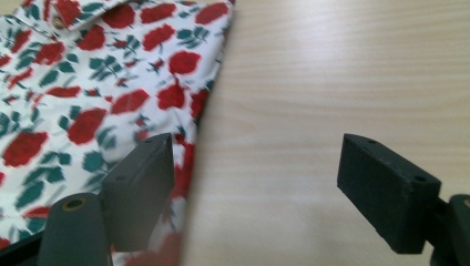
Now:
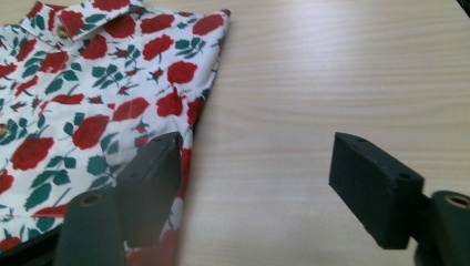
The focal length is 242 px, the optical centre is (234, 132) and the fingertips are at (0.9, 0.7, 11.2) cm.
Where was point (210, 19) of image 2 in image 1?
[214, 8]
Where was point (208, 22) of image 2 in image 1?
[212, 11]
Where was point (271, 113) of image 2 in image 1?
[279, 106]
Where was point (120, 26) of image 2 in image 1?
[118, 15]
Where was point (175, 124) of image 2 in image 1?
[178, 118]
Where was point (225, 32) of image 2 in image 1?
[230, 21]
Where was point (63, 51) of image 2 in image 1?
[59, 42]
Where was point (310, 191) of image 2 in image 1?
[325, 189]
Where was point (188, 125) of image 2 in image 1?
[192, 119]
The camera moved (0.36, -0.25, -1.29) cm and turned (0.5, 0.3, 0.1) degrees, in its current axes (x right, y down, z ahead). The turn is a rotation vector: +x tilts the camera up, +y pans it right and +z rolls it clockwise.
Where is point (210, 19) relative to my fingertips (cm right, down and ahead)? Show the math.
Same point in image 1: (214, 8)
Lens distortion: small
With the camera's turn undone = (214, 8) rotated by (-0.5, -0.3, -0.1) degrees = (213, 11)
Disparity in y = 11 - 19 = -8 px, too small to triangulate
Depth by eye ≈ 24.8 cm
Right of the camera = (x - centre x) · depth / focal length = (210 - 234) · 24.8 / 242 = -2.5 cm
Down from the camera = (y - centre y) · depth / focal length = (19 - 132) · 24.8 / 242 = -11.6 cm
Offset = (right, down, depth) - fingertips = (-2.5, -11.6, 24.8) - (0.9, 0.7, 11.2) = (-3.4, -12.3, 13.6) cm
Between the fingers? no
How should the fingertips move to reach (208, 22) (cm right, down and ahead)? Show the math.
Same point in image 1: (212, 11)
Lens distortion: small
With the camera's turn undone = (212, 11) rotated by (-0.5, -0.3, -0.1) degrees = (211, 14)
Disparity in y = 14 - 22 = -8 px, too small to triangulate
Depth by eye ≈ 24.6 cm
Right of the camera = (x - centre x) · depth / focal length = (208 - 234) · 24.6 / 242 = -2.6 cm
Down from the camera = (y - centre y) · depth / focal length = (22 - 132) · 24.6 / 242 = -11.2 cm
Offset = (right, down, depth) - fingertips = (-2.6, -11.2, 24.6) - (0.9, 0.7, 11.2) = (-3.5, -11.9, 13.4) cm
Between the fingers? no
